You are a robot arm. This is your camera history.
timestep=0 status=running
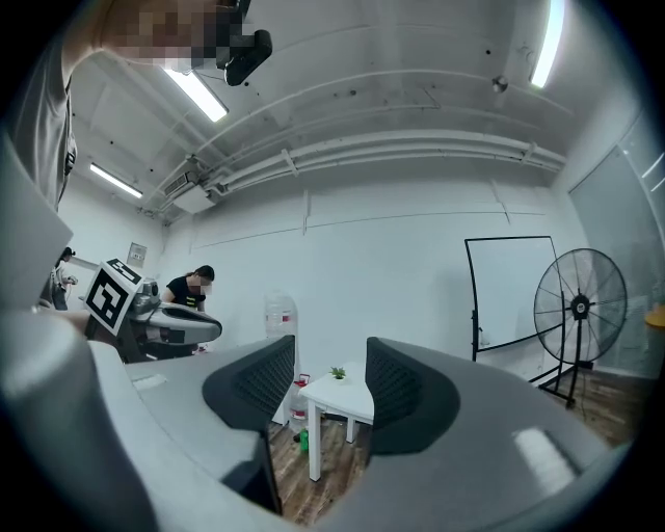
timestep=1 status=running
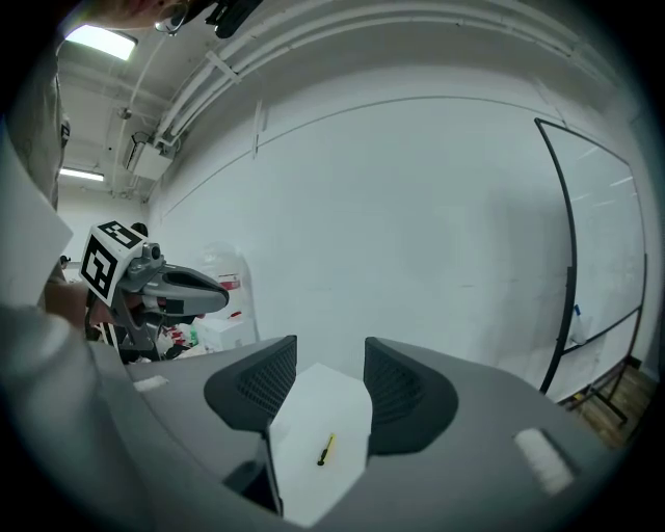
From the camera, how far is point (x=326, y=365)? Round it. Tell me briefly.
Point (x=326, y=365) appears at a camera distance of 0.8 metres.
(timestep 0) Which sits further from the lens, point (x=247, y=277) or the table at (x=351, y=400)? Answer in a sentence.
For the table at (x=351, y=400) versus point (x=247, y=277), the deeper object is point (x=247, y=277).
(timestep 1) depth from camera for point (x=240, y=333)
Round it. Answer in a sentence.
Seen from the camera, point (x=240, y=333) lies at a depth of 0.9 metres.
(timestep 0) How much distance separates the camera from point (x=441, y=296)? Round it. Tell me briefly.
Looking through the camera, point (x=441, y=296) is about 1.2 metres away.
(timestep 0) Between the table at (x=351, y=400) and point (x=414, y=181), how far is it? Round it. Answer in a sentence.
The 3D distance between point (x=414, y=181) and the table at (x=351, y=400) comes to 2.1 metres.
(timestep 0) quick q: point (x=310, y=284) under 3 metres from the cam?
Yes
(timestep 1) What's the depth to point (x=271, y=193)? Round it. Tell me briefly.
The photo places point (x=271, y=193) at a depth of 0.9 metres.
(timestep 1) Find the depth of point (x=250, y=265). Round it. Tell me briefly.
The range from the camera to point (x=250, y=265) is 1.0 metres.
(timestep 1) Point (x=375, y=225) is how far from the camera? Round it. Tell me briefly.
The camera is separated from point (x=375, y=225) by 0.7 metres.
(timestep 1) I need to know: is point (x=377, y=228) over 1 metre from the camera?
No
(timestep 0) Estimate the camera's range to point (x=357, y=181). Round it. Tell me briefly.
Measured from the camera, point (x=357, y=181) is 1.8 metres away.
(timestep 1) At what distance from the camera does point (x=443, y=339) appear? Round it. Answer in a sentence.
From where the picture was taken, point (x=443, y=339) is about 0.6 metres away.
